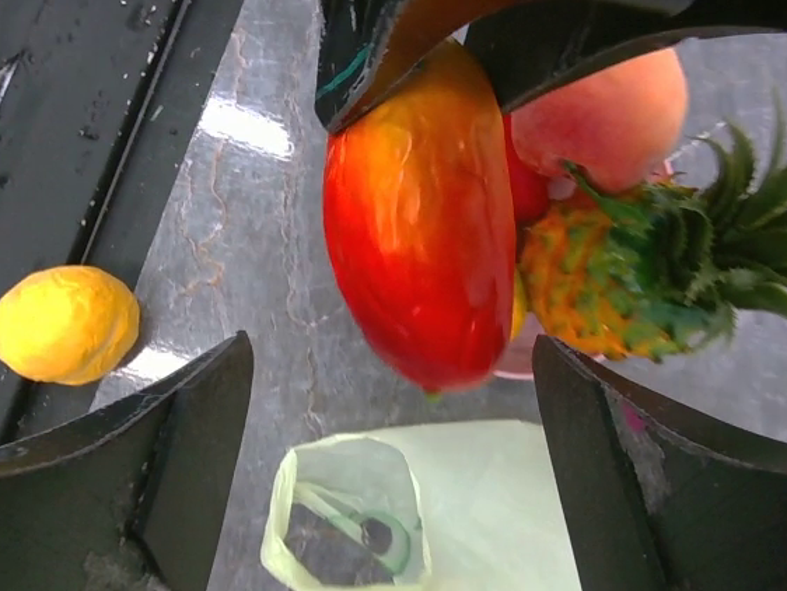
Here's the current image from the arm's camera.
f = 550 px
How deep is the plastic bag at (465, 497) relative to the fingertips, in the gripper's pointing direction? The along-axis distance from the fingertips to the plastic bag at (465, 497) works out to 0.028 m.
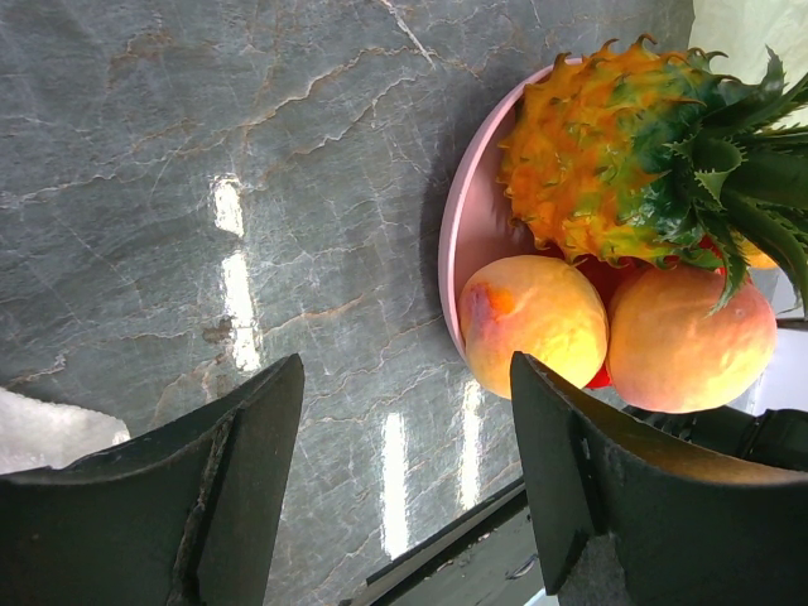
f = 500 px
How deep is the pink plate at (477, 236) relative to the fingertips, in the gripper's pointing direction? The along-axis distance from the fingertips to the pink plate at (477, 236) works out to 0.125 m.
